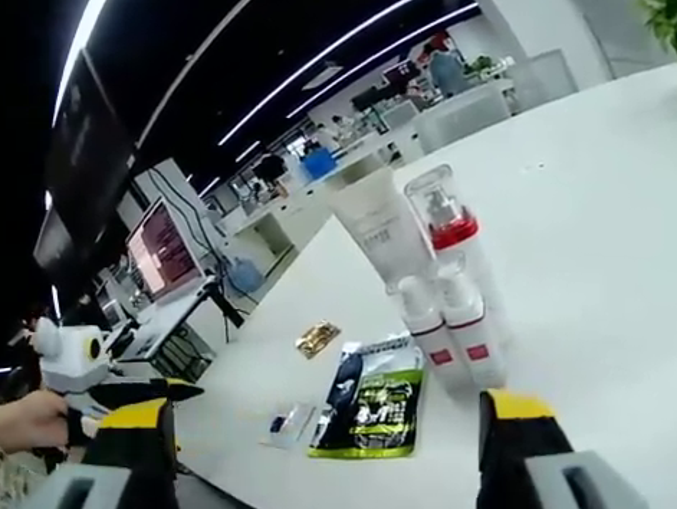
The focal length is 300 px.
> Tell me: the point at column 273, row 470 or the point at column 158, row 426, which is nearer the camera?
The point at column 158, row 426
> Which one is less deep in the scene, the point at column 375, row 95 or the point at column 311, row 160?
The point at column 311, row 160
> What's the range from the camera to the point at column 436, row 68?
Approximately 316.0 cm
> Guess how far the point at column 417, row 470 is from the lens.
Approximately 18.2 cm
